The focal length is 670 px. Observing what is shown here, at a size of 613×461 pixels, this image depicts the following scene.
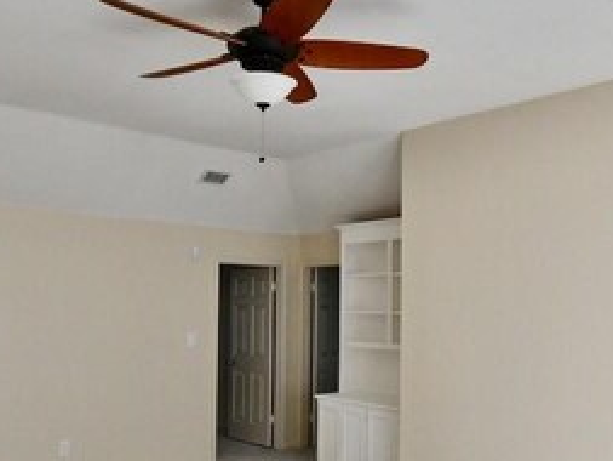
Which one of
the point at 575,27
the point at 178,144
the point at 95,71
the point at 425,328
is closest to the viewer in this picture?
the point at 575,27

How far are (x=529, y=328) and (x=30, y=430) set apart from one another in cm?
419

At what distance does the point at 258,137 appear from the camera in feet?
18.8

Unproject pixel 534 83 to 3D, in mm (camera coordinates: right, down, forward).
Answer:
(1440, -909, 4103)

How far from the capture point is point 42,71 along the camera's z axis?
419 cm

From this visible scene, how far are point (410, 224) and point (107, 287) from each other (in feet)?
9.54

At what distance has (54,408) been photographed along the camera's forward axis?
5.87 metres

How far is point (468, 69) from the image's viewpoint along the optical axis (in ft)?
12.8

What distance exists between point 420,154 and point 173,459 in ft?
12.6

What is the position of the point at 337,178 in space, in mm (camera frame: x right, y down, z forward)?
(332, -487, 6423)

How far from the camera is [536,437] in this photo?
416 cm

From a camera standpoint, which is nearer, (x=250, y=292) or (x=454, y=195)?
(x=454, y=195)

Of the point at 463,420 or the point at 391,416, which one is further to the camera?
the point at 391,416

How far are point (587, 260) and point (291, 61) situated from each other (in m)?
2.41

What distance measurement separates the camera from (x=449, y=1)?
3055 millimetres

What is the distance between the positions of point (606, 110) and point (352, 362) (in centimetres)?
365

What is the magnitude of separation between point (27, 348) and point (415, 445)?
333 cm

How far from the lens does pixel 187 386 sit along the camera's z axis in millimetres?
6699

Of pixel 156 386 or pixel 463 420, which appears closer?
pixel 463 420

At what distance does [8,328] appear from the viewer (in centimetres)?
569

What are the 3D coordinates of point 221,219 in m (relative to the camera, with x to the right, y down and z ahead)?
(-0.84, -0.10, 6.98)

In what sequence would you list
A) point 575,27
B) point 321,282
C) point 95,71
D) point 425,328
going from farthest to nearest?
1. point 321,282
2. point 425,328
3. point 95,71
4. point 575,27

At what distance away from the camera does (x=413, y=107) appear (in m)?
4.69
